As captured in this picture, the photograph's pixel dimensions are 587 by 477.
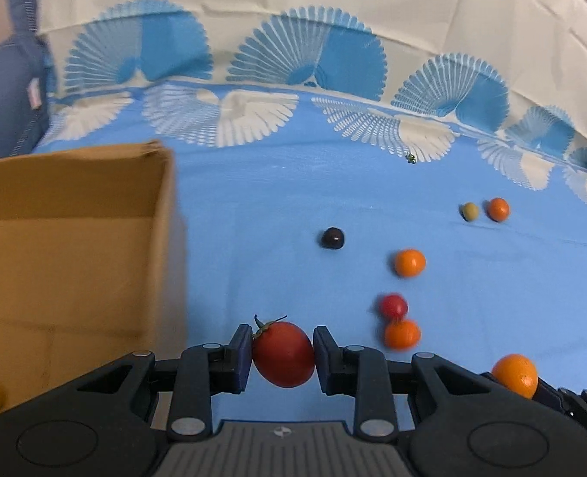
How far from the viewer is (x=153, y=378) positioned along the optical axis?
8.6cm

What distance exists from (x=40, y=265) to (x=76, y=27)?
387 millimetres

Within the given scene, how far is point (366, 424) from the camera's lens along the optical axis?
60 mm

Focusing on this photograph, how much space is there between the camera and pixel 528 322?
355 mm

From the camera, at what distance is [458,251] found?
399mm

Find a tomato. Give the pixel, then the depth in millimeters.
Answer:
[284,354], 135 millimeters

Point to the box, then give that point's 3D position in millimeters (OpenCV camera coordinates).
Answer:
[61, 243], at (-259, 1, 291)

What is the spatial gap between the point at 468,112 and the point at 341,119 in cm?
29.1

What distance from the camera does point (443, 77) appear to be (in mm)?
498

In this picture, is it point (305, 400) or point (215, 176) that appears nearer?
point (305, 400)

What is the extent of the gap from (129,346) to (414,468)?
27.5 cm

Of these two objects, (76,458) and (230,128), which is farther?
(230,128)

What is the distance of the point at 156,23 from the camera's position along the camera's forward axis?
0.39 meters

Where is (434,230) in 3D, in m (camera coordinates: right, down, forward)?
(0.193, -0.012, 0.411)

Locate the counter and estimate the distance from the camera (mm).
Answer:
(276,191), 405 mm

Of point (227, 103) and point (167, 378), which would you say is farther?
point (227, 103)

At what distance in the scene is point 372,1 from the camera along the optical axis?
0.40m

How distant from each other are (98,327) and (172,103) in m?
0.37

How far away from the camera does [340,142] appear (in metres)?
0.47

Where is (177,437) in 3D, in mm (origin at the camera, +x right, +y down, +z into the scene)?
(-23, 40, 53)
